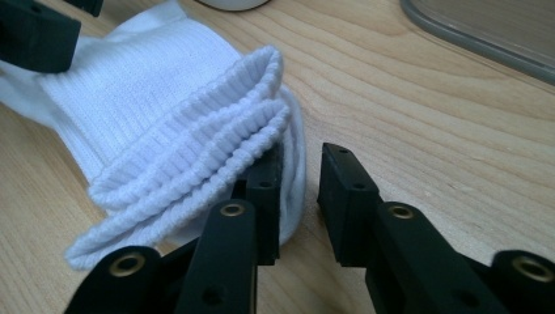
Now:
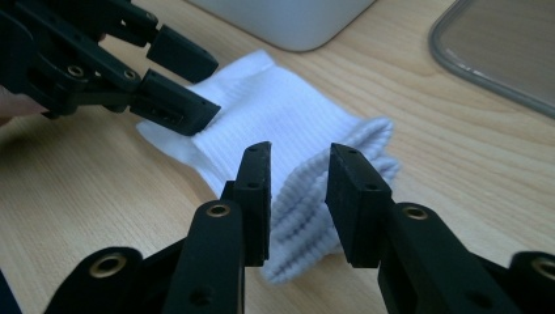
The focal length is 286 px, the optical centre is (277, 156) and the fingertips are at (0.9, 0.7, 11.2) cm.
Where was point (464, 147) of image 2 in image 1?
[436, 126]
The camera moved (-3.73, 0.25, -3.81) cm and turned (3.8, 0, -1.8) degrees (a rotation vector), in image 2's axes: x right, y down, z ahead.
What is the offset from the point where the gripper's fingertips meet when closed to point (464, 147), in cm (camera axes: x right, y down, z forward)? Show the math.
Match in image 1: (436, 126)
Lens distortion: small
With the camera's turn undone = (436, 126) rotated by (-3.8, 0, 1.8) degrees = (436, 150)
Disparity in x = 436 - 464 = -28 px
Pixels from centre = 436 - 277 = 159 px
Depth = (focal length · move right - pixels from centre · move ahead) / disparity = (286 · (-3.73) - 159 · (-3.81)) / (-28) = (-1066.78 - (-605.79)) / (-28) = -460.99 / (-28) = 16.5 cm
Right of the camera ≈ 10.9 cm
Down from the camera ≈ -0.6 cm
Offset = (right, down, depth) - fingertips = (10.9, -0.6, 16.5) - (0.9, 0.7, 11.2) = (10.0, -1.3, 5.3) cm
Would the fingertips close on that exact spot? no
